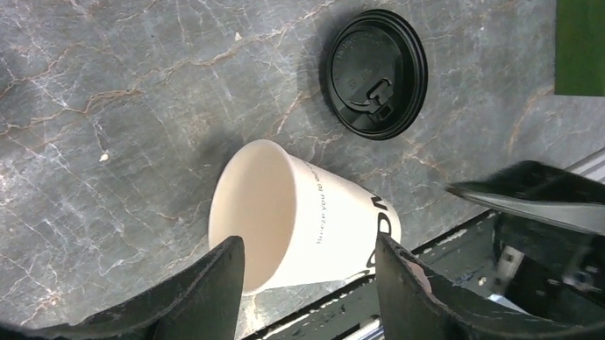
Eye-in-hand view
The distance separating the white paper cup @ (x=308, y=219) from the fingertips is 0.05 meters.
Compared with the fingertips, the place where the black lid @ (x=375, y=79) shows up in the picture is higher.
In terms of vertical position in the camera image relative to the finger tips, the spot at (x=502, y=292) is further down.
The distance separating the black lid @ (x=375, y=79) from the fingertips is 0.19 meters.
